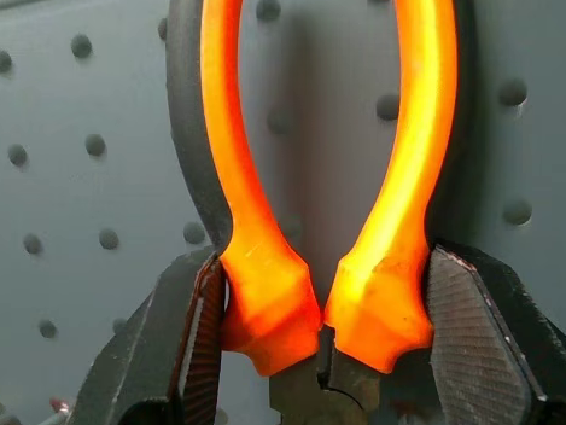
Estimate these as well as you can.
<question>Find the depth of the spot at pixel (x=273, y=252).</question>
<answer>about 8.5 centimetres</answer>
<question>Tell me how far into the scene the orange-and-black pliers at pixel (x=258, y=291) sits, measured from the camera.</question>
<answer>about 8.5 centimetres</answer>
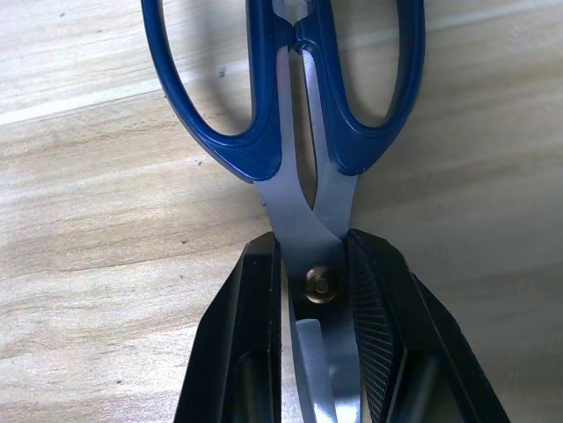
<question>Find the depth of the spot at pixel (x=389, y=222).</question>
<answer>about 11.0 centimetres</answer>
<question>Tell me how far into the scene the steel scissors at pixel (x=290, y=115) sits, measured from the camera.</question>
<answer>about 9.7 centimetres</answer>
